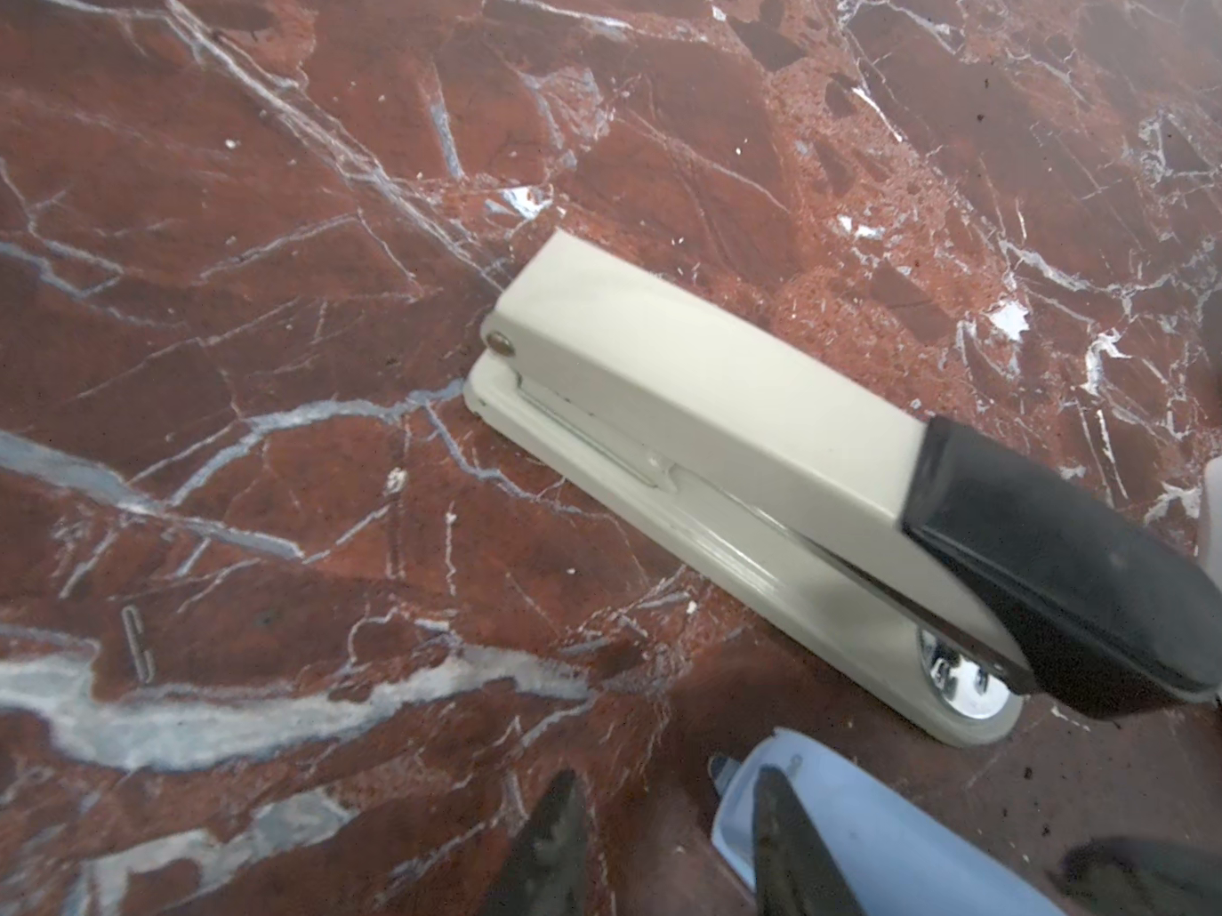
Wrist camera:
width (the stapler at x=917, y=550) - 2.1 inches.
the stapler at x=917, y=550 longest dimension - 5.3 inches.
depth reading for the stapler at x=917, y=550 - 4.1 inches.
